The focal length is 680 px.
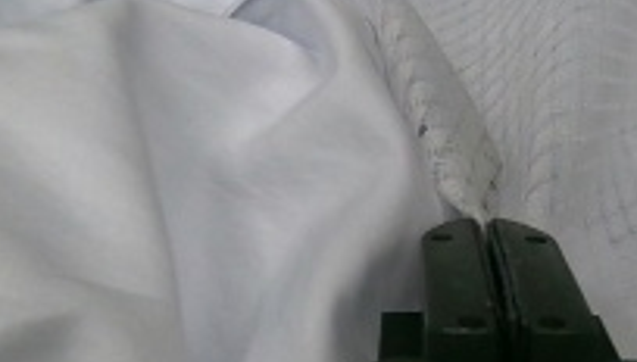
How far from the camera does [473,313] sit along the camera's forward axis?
0.078 metres

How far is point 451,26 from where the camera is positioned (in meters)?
0.222

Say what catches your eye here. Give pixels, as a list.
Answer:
- shirt [45,266]

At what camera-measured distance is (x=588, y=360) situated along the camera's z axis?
73 mm

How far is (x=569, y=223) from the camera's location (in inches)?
7.35

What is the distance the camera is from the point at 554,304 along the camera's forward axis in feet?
0.258

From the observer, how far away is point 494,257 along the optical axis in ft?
0.313
